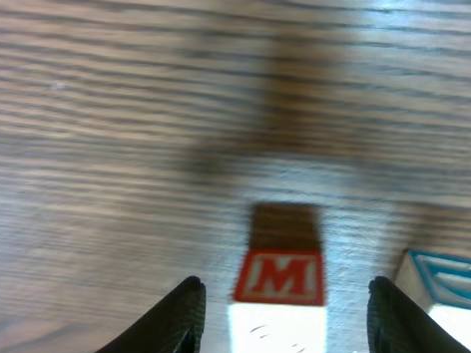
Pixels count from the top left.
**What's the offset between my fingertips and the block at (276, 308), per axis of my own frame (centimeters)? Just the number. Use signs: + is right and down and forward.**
[-0.1, 0.5, -0.1]

